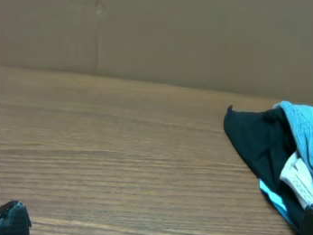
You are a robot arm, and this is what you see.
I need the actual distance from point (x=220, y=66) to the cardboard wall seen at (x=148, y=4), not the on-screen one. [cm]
Approx. 19.6 centimeters.

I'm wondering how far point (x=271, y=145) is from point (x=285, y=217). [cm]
Approx. 13.0 centimeters.

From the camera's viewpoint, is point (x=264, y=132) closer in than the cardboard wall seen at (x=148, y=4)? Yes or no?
Yes.

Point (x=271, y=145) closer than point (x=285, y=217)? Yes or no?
No.

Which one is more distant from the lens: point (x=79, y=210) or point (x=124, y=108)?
Point (x=124, y=108).

